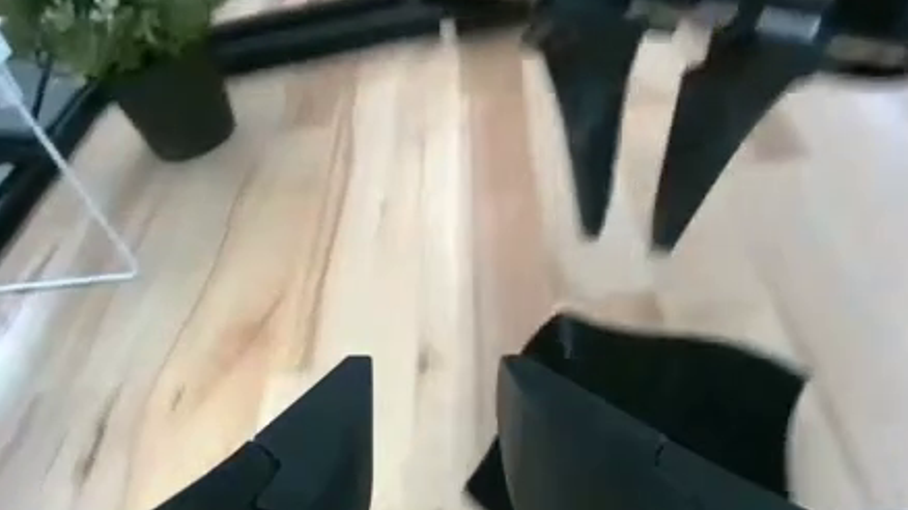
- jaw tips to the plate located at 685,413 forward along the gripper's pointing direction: 11.2 cm
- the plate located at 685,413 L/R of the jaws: right
